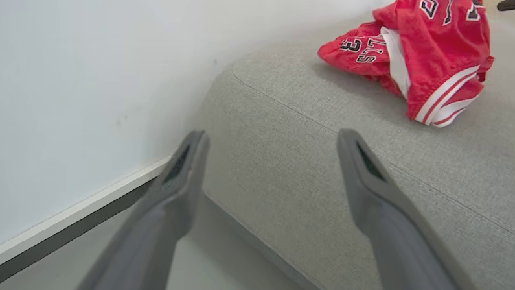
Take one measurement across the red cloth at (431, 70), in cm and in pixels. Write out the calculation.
True size ~ 15.5 cm
Edge pixels: (388, 6), (459, 112)
Apparent size = sqrt((459 - 388)**2 + (112 - 6)**2) = 128 px
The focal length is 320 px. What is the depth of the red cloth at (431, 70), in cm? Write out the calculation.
Distance = focal length * true size / apparent size = 320 * 15.5 / 128 = 38.8 cm
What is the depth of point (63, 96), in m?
0.437
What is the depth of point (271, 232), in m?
0.466
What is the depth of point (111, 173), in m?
0.569
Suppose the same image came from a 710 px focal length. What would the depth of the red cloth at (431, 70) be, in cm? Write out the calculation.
Distance = focal length * true size / apparent size = 710 * 15.5 / 128 = 86.0 cm
